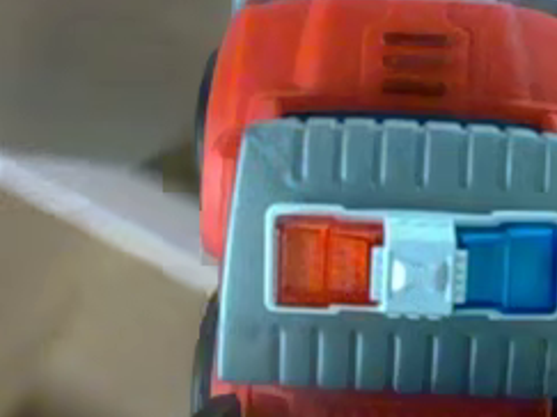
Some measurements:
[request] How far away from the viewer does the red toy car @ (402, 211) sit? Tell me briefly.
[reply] The camera is separated from the red toy car @ (402, 211) by 8.2 cm.
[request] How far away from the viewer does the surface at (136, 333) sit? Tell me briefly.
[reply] The camera is separated from the surface at (136, 333) by 35.4 cm.
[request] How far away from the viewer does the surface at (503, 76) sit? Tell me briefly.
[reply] The camera is separated from the surface at (503, 76) by 9.0 cm.
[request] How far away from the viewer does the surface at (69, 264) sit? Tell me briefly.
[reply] The camera is separated from the surface at (69, 264) by 34.9 cm.
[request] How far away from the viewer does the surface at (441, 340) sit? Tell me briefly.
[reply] The camera is separated from the surface at (441, 340) by 8.3 cm.
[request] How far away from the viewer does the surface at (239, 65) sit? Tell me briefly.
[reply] The camera is separated from the surface at (239, 65) by 9.7 cm.
